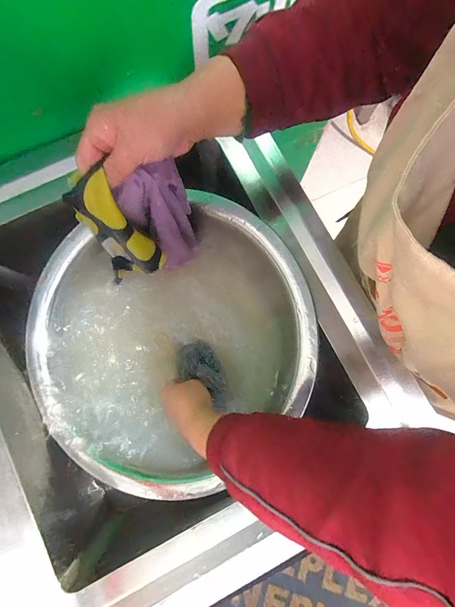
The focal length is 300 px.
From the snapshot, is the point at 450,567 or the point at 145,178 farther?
the point at 145,178

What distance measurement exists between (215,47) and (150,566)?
2.208ft

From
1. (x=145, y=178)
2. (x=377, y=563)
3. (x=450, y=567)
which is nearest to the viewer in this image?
(x=450, y=567)

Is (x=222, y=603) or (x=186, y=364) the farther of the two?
(x=186, y=364)

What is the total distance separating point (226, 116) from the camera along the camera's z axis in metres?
0.270

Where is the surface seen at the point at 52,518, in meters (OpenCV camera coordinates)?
(-0.234, 0.287, 0.394)

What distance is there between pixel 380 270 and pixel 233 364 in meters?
0.296

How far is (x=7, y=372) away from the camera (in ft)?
1.423

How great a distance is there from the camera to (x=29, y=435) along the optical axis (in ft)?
1.375

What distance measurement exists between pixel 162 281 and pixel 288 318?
0.225m

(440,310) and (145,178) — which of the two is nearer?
(440,310)

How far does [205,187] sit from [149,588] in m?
0.534

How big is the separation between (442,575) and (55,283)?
0.531 m

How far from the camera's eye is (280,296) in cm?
52.0

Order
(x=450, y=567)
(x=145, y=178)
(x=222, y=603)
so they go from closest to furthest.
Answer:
(x=450, y=567)
(x=145, y=178)
(x=222, y=603)

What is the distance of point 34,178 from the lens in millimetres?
411

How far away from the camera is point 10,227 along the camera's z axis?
1.351 ft

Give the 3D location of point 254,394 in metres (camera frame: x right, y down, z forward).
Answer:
(0.043, 0.143, 0.462)

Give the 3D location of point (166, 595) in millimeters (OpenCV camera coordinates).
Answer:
(-69, 330, 334)

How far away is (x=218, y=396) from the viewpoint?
45.6 cm

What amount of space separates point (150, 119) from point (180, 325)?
0.312m

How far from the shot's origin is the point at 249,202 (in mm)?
522

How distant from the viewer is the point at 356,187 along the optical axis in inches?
58.19
